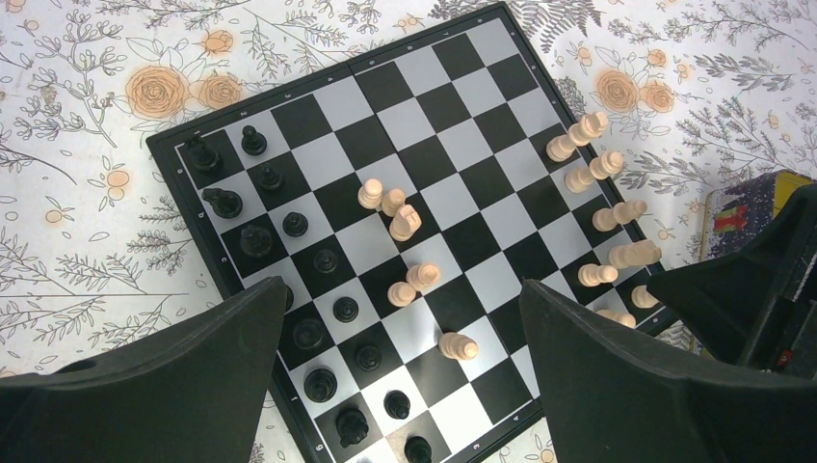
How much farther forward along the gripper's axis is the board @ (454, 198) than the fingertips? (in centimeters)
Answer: 12.4 cm
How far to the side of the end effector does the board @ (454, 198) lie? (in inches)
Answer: right: 1.3 in
